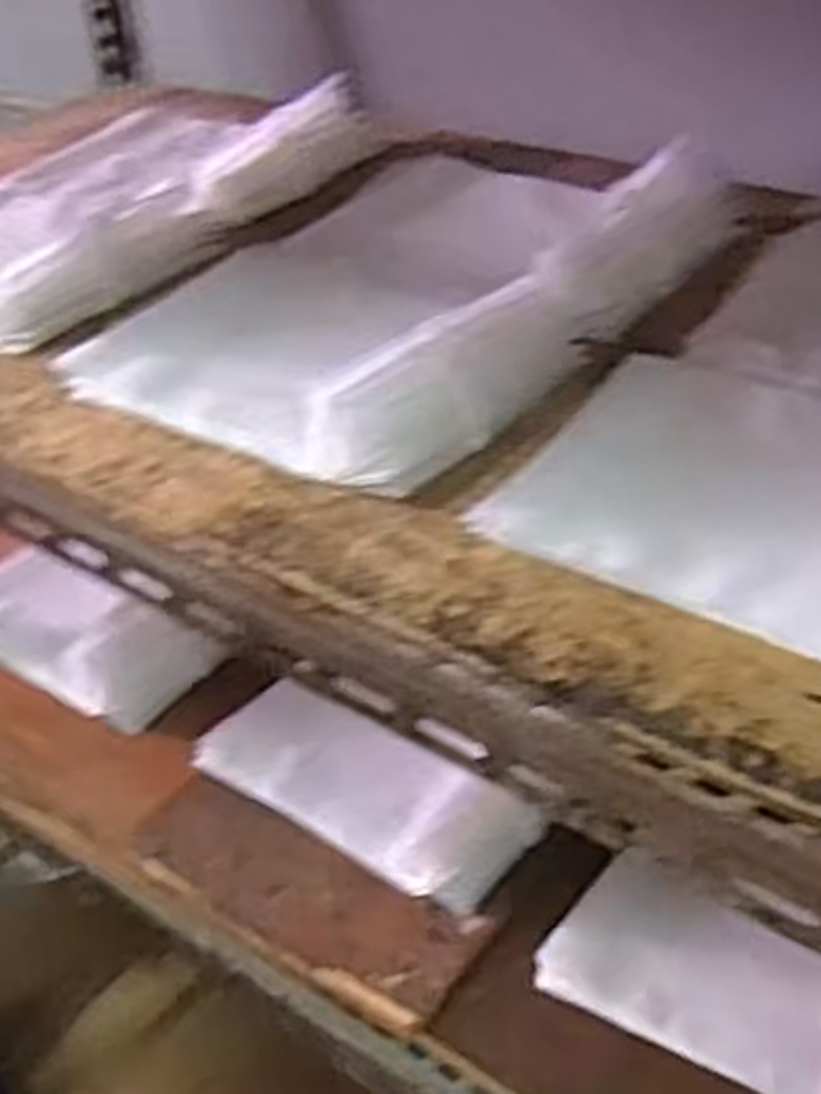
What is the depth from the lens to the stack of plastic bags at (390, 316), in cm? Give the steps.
Edges: (198, 438), (695, 151)
Real span parallel to the image plane ≈ 35.6 cm
Apparent span = √((695 - 198)² + (438 - 151)²) = 574 px
Focal length ≈ 1300 px
Depth = focal length × real span / apparent span = 1300 × 35.6 / 574 = 80.6 cm
